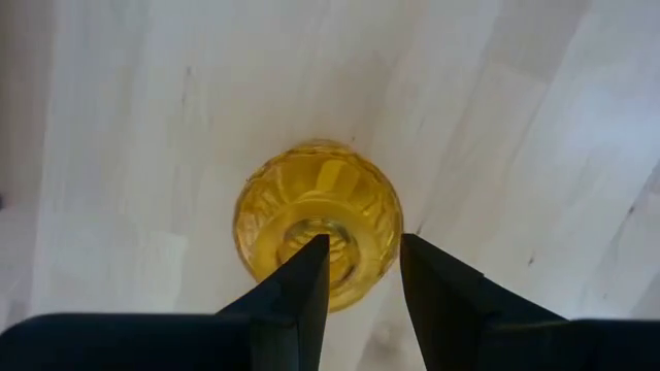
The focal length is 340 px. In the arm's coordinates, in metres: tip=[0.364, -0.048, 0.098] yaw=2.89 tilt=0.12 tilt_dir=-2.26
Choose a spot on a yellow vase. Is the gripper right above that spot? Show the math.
Yellow vase: at (320, 191)
Going straight down, the gripper lands at: (354, 218)
Gap right in the image ≈ -0.014 m
Gap up in the image ≈ 0.010 m
Image right, in the arm's axes = (cos(yaw), sin(yaw)) = (cos(2.89), sin(2.89)) = (-0.969, 0.249)
Image up, in the arm's axes = (-sin(yaw), cos(yaw)) = (-0.249, -0.969)
Move = gap right × image right + gap up × image up = -0.014 × (-0.969, 0.249) + 0.010 × (-0.249, -0.969) = (0.011, -0.013) m
Goal = tip + move = (0.364, -0.048) + (0.011, -0.013) = (0.375, -0.061) m
Length of the move = √(0.011² + (-0.013)²) = 0.017 m
Lined up (within 0.02 m)? 0.017 < 0.02, so yes
